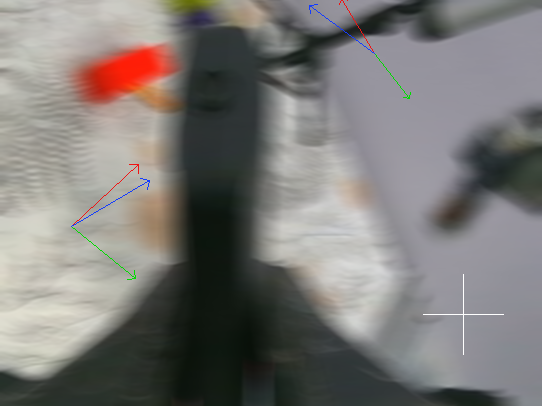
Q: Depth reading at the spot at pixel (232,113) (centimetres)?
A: 9.6cm, roughly.
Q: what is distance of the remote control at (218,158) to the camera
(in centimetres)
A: That's 9.3cm.
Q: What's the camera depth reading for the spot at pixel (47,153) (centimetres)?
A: Close to 46.0cm.
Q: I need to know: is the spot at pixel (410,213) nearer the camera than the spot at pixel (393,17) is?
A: No.
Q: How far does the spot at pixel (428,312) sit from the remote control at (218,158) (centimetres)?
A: ~86.7cm
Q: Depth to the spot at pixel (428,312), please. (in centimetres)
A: About 92.3cm from the camera.
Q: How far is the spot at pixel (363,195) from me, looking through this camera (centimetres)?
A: About 86.6cm from the camera.
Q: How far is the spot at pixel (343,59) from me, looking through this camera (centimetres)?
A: 84.3cm or so.
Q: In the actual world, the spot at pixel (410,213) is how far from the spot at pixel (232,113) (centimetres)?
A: 80.5cm or so.
